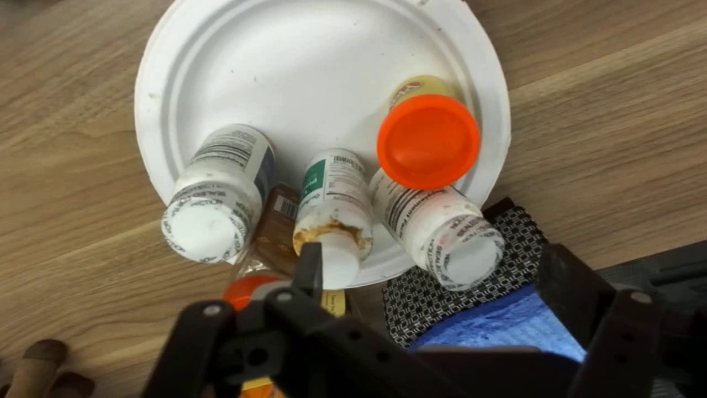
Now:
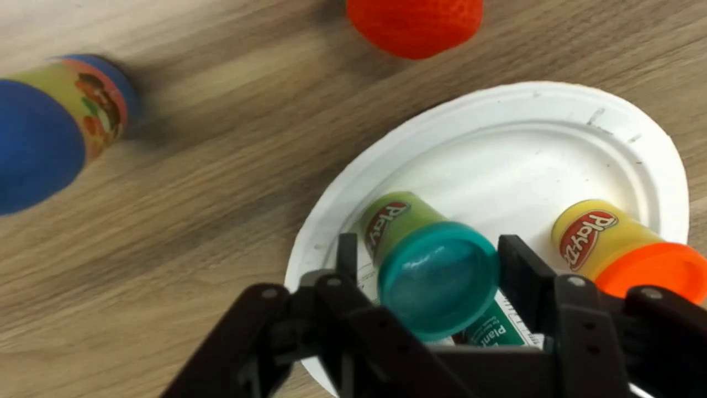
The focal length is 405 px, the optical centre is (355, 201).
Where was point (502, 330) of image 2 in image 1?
[314, 181]
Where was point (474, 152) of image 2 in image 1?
[288, 19]
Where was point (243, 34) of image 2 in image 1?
out of view
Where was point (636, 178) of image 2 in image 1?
[446, 48]
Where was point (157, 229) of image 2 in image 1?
[38, 83]
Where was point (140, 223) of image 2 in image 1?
[24, 76]
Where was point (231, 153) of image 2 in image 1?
[81, 15]
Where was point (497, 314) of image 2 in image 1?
[321, 173]
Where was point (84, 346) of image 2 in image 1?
[6, 185]
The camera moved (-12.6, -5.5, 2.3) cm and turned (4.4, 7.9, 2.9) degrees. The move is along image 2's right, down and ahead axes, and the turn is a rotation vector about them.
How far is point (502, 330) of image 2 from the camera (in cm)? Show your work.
Match in image 1: (314, 181)
Lens distortion: small
With the camera's turn undone = (314, 181) rotated by (-4.4, -7.9, -2.9) degrees = (256, 216)
Parallax in x = 256 - 502 = -246 px
Pixels from centre = 256 - 355 = -99 px
Depth = (focal length · move right - pixels from centre · move ahead) / parallax = (405 · (-12.6) - (-99) · 2.3) / (-246) = (-5103 - (-227.7)) / (-246) = -4875.3 / (-246) = 19.8 cm
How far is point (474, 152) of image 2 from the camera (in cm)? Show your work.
Match in image 1: (288, 19)
Lens distortion: small
With the camera's turn undone = (288, 19) rotated by (-4.4, -7.9, -2.9) degrees = (223, 55)
Parallax in x = 223 - 474 = -251 px
Pixels from centre = 223 - 355 = -132 px
Depth = (focal length · move right - pixels from centre · move ahead) / parallax = (405 · (-12.6) - (-132) · 2.3) / (-251) = (-5103 - (-303.6)) / (-251) = -4799.4 / (-251) = 19.1 cm
